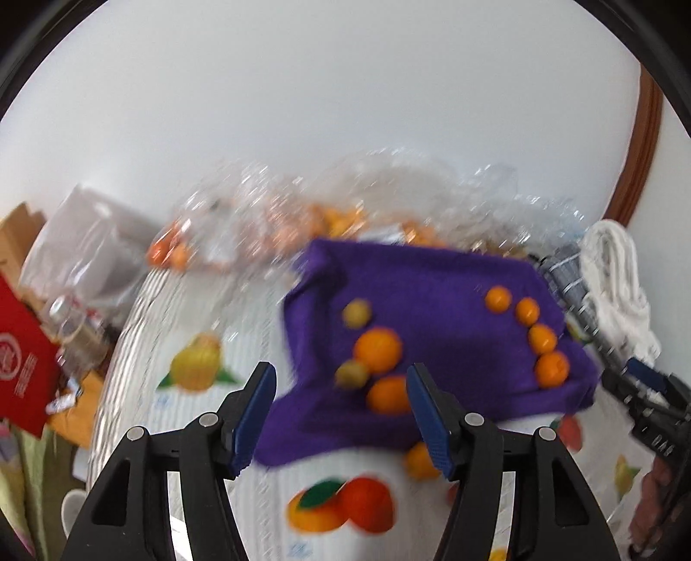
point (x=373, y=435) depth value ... 17.3 centimeters
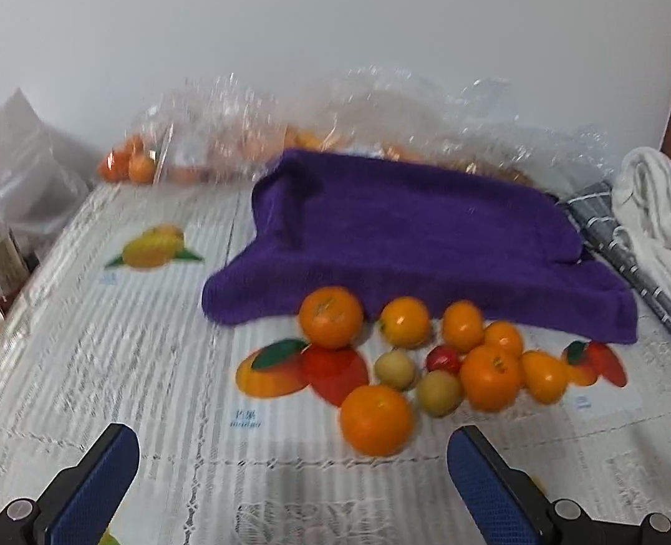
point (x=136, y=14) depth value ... 38.6 centimeters
